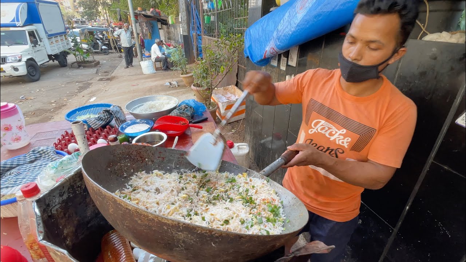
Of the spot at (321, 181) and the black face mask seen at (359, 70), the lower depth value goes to the black face mask seen at (359, 70).
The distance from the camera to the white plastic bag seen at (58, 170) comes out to 106.5 cm.
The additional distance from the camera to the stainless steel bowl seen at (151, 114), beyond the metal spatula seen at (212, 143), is 70.1 cm.
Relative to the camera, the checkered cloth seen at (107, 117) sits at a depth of 164.8 cm.
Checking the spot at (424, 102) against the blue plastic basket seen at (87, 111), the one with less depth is the spot at (424, 102).
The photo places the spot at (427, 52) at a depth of 98.0 cm.
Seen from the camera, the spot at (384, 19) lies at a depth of 82.3 cm.
